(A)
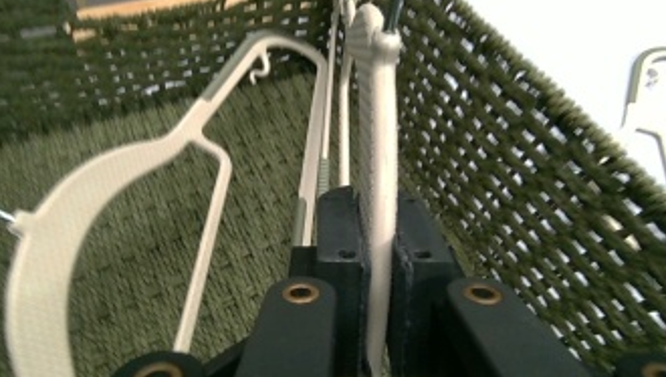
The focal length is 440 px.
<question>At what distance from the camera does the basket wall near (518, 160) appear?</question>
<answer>8.3 inches.</answer>
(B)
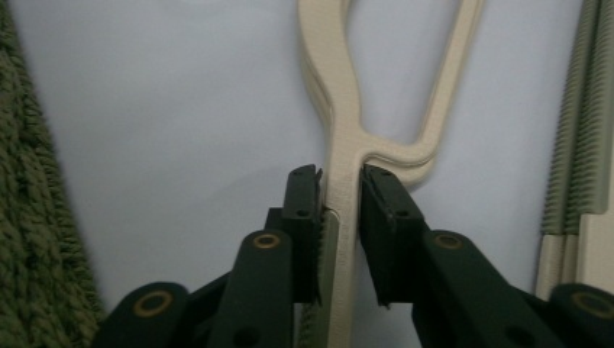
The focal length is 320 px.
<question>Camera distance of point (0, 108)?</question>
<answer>4.3 inches.</answer>
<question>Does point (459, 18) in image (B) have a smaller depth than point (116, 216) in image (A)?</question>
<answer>Yes.</answer>
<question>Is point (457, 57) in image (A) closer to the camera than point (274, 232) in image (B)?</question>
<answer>No.</answer>
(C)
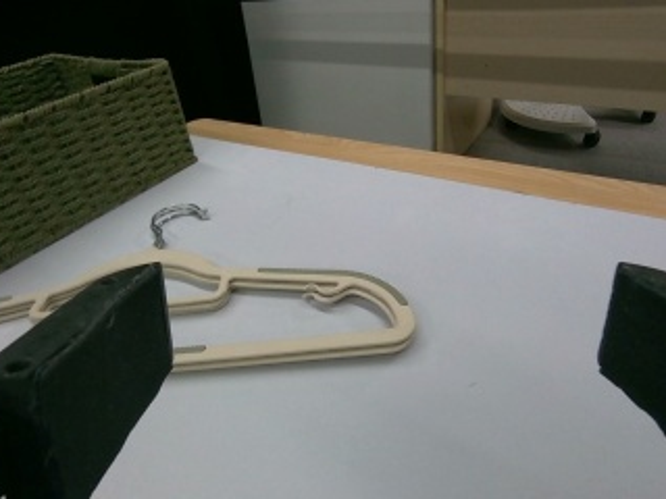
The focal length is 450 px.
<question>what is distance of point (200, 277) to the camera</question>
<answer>14.6 inches.</answer>
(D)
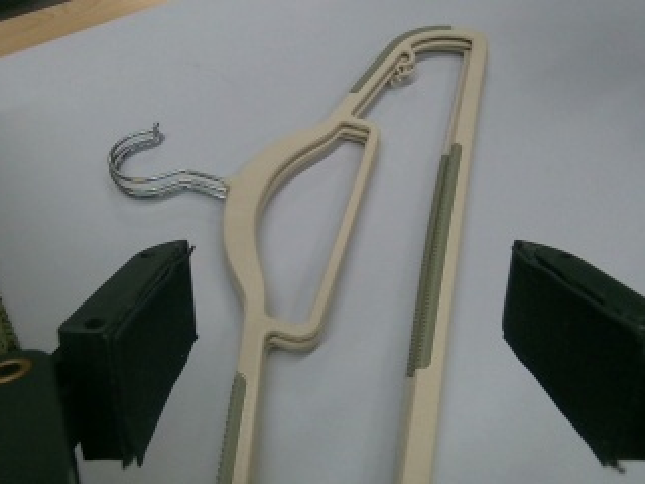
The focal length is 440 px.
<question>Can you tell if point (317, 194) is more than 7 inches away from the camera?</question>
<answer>Yes.</answer>
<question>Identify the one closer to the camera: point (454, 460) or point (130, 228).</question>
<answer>Point (454, 460).</answer>
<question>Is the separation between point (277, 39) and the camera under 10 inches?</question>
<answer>No.</answer>
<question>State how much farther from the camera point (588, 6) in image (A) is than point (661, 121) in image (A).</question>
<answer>3.8 inches.</answer>
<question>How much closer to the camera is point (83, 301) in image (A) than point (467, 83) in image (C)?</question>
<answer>48.2 inches.</answer>
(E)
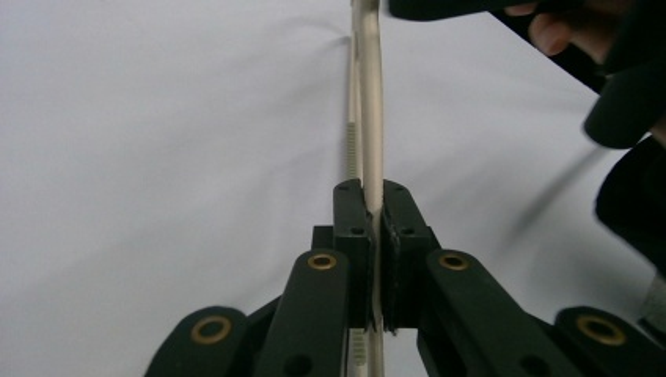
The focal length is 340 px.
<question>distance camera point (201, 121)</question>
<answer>8.3 inches.</answer>
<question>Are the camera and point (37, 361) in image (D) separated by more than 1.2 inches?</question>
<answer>Yes.</answer>
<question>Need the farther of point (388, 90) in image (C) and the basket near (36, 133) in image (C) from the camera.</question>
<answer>Point (388, 90) in image (C).</answer>
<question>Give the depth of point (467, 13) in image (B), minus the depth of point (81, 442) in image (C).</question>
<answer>2.7 inches.</answer>
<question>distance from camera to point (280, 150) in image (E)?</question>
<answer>8.5 inches.</answer>
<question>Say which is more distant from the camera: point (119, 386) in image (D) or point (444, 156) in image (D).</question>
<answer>Point (444, 156) in image (D).</answer>
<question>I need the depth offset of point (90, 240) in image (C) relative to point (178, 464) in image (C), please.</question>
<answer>8.0 inches.</answer>
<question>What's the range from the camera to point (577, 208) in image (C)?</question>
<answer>15.2 inches.</answer>
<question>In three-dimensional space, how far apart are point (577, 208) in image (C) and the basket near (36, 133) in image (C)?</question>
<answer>19.2 inches.</answer>
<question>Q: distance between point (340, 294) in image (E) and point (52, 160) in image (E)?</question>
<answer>7.1 inches.</answer>
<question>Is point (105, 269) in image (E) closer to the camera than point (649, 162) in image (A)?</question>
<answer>Yes.</answer>
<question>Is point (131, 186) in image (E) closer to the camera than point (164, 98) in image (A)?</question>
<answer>Yes.</answer>
